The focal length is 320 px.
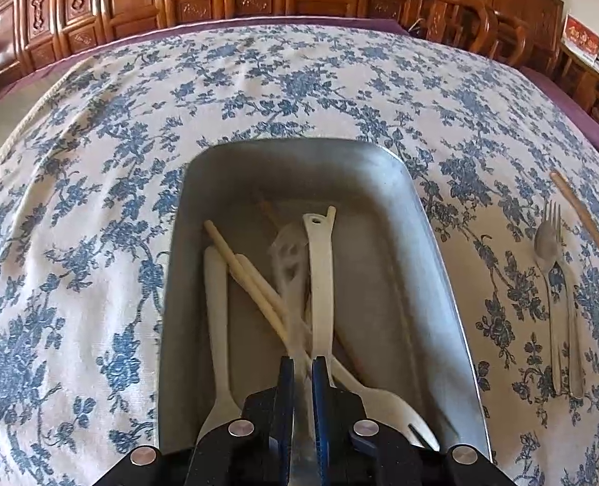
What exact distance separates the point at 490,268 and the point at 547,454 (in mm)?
140

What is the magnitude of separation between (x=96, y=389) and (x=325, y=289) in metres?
0.141

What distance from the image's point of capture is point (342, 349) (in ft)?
0.528

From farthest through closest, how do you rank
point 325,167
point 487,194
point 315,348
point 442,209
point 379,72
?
point 379,72 > point 487,194 > point 442,209 > point 325,167 > point 315,348

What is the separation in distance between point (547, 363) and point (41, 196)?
17.38 inches

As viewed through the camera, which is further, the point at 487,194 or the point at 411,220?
the point at 487,194

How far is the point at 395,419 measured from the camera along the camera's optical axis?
0.392 feet

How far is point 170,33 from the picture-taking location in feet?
2.792

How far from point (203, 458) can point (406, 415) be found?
97 millimetres

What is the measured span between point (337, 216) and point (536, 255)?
0.559 ft

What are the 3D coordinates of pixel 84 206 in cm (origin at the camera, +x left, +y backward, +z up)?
(17.6, -21.8, 3.6)

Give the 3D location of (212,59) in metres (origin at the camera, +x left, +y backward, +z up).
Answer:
(0.123, -0.390, 0.267)

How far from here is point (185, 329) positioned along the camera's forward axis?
0.441 ft

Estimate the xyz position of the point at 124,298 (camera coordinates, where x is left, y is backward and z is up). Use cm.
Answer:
(10.8, -17.3, -3.1)

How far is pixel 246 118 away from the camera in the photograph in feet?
0.943

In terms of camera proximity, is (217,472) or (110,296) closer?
(217,472)

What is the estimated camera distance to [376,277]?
0.618ft

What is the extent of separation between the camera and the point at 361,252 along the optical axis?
0.198 meters

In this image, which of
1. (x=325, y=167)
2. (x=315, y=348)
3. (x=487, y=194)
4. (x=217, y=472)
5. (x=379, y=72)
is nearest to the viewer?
(x=217, y=472)

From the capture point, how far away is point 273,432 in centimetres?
7.5

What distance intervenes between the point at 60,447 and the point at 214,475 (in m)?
0.145

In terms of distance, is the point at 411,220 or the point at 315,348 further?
the point at 411,220

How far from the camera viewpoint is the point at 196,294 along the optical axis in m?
0.159
